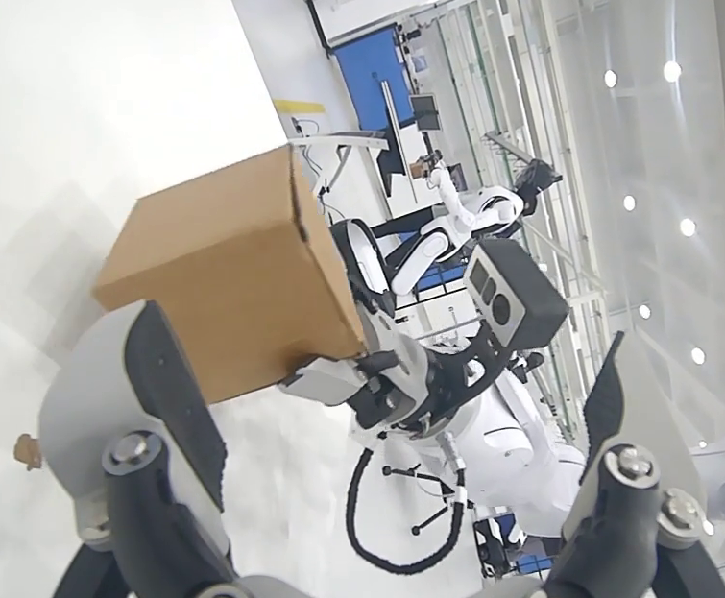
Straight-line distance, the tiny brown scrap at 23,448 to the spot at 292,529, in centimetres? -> 21.8 centimetres
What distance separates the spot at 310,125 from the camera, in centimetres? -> 380.4 centimetres
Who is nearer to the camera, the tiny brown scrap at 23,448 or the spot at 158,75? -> the tiny brown scrap at 23,448
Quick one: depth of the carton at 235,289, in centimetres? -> 19.2 centimetres
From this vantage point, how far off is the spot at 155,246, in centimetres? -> 19.5 centimetres
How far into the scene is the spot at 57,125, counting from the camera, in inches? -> 9.4 inches
